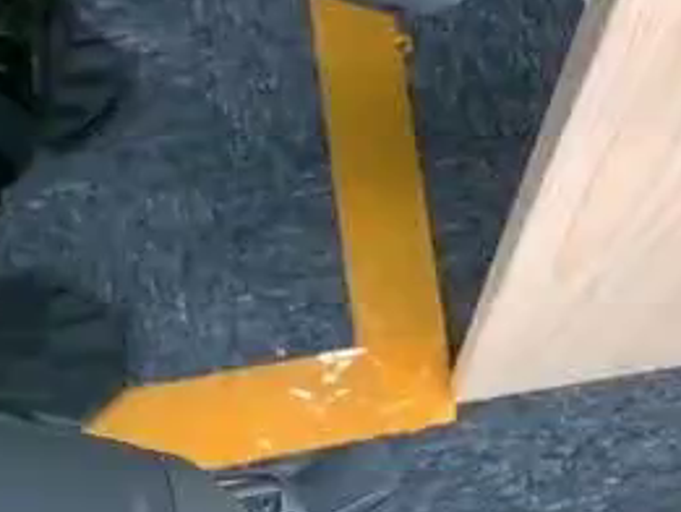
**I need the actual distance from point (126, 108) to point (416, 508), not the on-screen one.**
Just about 36.3 centimeters.

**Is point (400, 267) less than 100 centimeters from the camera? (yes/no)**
Yes.

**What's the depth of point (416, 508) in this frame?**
The depth is 77.3 centimeters.

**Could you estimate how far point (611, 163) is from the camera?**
It's 41.8 centimeters away.

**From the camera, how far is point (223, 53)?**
Somewhere near 88.5 centimeters.

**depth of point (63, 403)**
Close to 78.6 centimeters.

